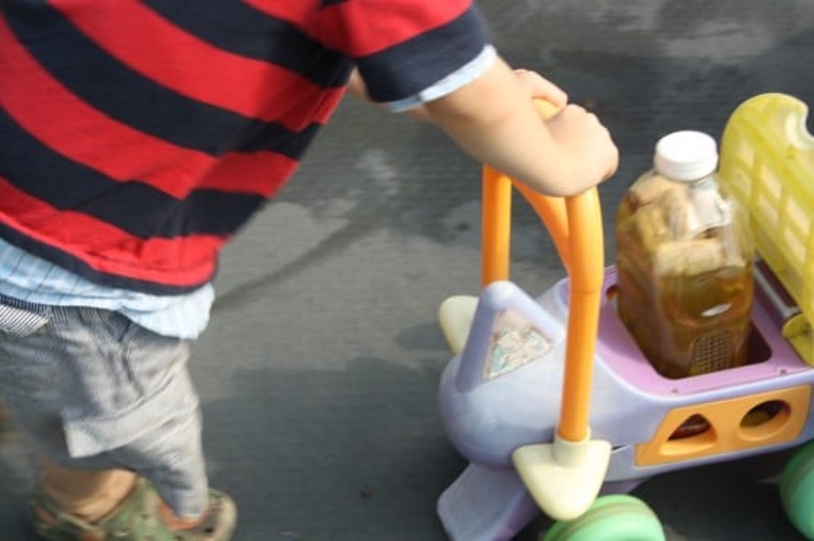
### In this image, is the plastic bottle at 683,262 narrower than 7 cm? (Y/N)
N.

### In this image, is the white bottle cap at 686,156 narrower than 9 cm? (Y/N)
Y.

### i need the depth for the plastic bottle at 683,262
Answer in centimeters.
123.2 cm.

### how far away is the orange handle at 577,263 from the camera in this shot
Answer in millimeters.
1146 mm.

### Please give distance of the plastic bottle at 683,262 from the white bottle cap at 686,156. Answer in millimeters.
77 mm.

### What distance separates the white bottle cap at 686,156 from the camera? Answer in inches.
47.1 in.

